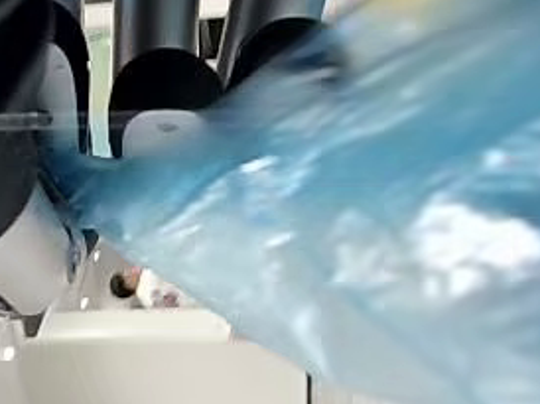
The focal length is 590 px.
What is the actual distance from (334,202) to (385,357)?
19 millimetres

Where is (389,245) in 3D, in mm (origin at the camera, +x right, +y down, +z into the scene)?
(12, 4, 68)

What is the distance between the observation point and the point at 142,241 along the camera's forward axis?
0.245ft

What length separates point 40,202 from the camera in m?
0.071

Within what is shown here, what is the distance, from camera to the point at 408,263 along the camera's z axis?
0.069 metres

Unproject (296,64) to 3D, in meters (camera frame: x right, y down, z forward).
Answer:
(0.003, -0.017, 0.074)

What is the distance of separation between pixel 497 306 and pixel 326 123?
0.025 metres

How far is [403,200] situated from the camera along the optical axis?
0.068 meters

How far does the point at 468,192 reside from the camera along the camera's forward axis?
68 mm

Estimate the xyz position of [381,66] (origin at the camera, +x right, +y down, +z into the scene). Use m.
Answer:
(0.012, -0.015, 0.071)

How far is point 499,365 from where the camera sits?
0.235ft

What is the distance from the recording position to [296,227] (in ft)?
0.227

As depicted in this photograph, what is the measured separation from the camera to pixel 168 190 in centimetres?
7.2

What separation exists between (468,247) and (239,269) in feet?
0.077

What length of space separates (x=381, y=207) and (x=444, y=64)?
17 mm

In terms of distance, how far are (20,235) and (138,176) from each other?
1.7 cm

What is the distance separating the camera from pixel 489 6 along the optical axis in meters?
0.071
